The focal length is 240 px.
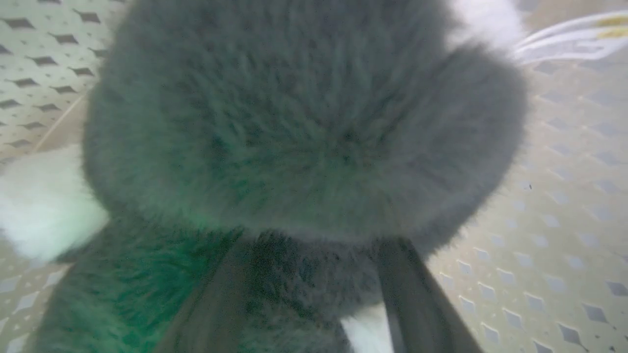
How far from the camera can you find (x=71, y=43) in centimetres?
11.1

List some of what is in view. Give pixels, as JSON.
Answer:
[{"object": "plush", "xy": [294, 123]}]
